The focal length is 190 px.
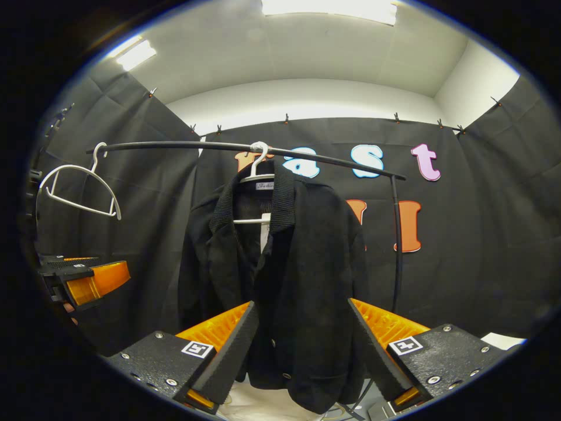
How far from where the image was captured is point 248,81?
170.4 cm

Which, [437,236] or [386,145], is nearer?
[437,236]

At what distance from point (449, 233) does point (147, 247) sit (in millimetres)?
1720

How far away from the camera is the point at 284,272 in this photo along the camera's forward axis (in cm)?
27.5

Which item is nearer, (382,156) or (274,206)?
(274,206)

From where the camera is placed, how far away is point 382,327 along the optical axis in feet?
0.279

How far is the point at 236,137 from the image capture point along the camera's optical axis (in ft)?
4.290

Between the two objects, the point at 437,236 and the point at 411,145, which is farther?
the point at 411,145

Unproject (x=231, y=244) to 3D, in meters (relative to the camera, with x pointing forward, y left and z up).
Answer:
(0.319, 0.088, -0.067)

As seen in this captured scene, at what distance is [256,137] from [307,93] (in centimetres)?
90.5

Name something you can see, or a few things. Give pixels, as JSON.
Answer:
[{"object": "white hanger", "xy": [263, 176]}]

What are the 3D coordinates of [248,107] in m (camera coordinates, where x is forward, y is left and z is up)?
(1.519, 0.328, 1.112)

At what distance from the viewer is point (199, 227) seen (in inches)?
13.59

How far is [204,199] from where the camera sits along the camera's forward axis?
15.65 inches

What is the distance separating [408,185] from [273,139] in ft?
3.053

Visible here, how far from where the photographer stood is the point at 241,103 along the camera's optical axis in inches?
60.82

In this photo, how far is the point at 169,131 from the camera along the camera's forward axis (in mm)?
1010

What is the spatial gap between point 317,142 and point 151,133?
1.060m
